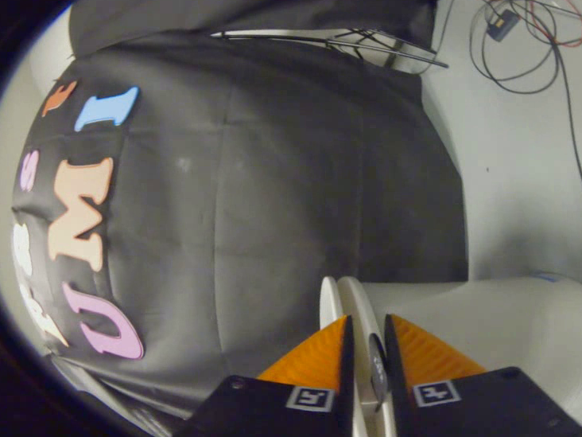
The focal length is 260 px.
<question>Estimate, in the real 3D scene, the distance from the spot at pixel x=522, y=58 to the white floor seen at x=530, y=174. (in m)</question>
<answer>0.230</answer>
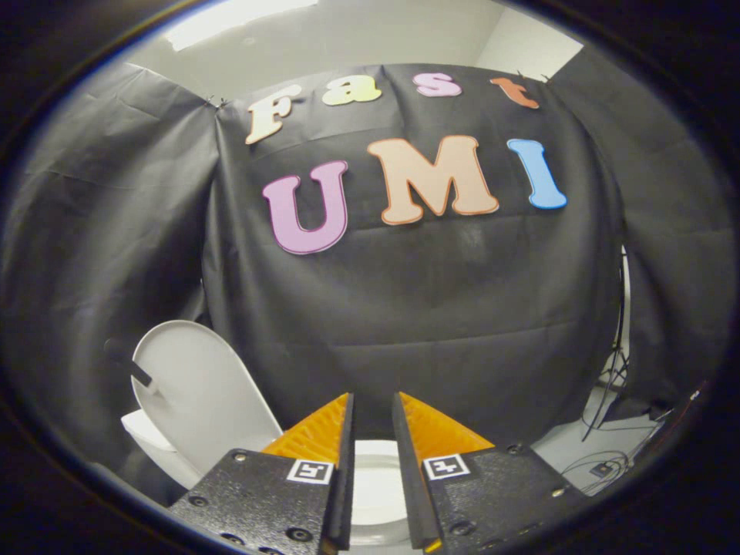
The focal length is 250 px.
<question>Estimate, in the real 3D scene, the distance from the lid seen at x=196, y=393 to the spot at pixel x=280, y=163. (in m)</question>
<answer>0.862</answer>
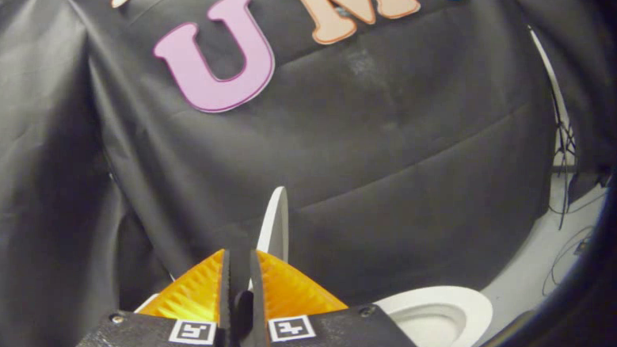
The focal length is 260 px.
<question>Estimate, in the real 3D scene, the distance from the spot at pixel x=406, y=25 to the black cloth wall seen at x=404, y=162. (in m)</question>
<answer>0.386</answer>
